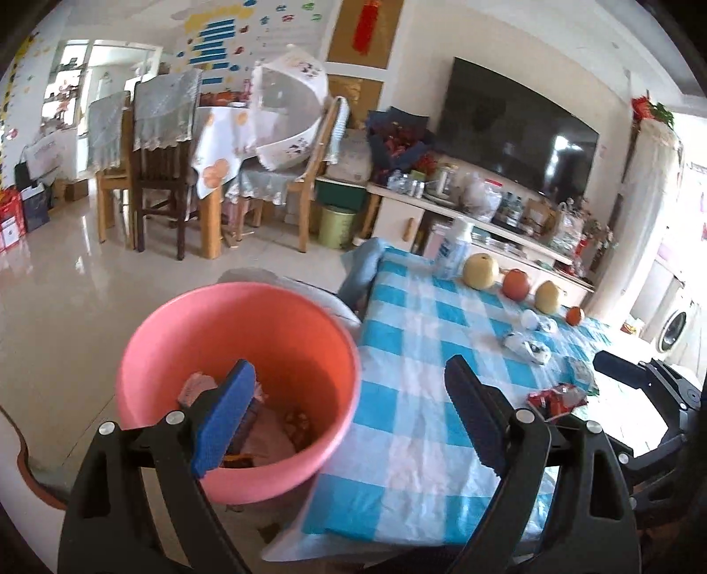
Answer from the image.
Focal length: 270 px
How far back from the lens is the red foil wrapper located at (557, 399)? Give it in cm. Tell me briefly.
Answer: The red foil wrapper located at (557, 399) sits about 26 centimeters away.
depth check: the round pink plastic basin located at (283, 353) vs pixel (518, 261), which is farther
Tell me briefly.
Answer: Pixel (518, 261) is more distant.
Which sits in front relative to the camera, the table located at (397, 441) or pixel (414, 75)? Tell me briefly.
Answer: The table located at (397, 441) is closer.
How much deeper does pixel (144, 221) sit in the image than pixel (396, 379)? Give it in cm. Tell me briefly.
Answer: Looks like 89 centimeters.
What is the distance between the camera and pixel (238, 227)? Give it in cm. Tell me briefly.
Answer: I'd say 152 centimeters.
What is the depth value of pixel (460, 88)? Give it in cm. Tell me briefly.
Answer: Somewhere near 125 centimeters.
Camera distance of pixel (492, 181)? Give it in cm. Tell me briefly.
Answer: Pixel (492, 181) sits about 135 centimeters away.
Compute the norm of the vector from pixel (492, 181) to the round pink plastic basin located at (283, 353). Give it in cm. Tell me briefly.
Answer: The distance is about 156 centimeters.
